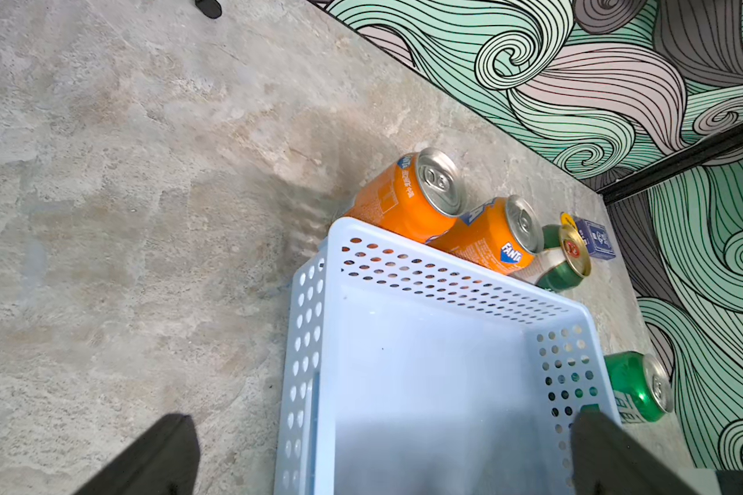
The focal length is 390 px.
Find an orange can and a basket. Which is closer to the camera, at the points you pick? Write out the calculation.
Orange can: at (411, 199), depth ≈ 28.2 cm
Basket: at (445, 369), depth ≈ 37.4 cm
Depths: 28.2 < 37.4
Closer to the camera: orange can
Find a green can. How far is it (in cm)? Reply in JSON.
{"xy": [636, 371], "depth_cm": 39.4}
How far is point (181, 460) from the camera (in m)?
0.086
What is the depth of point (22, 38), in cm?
25.7
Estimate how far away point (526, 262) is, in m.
0.344
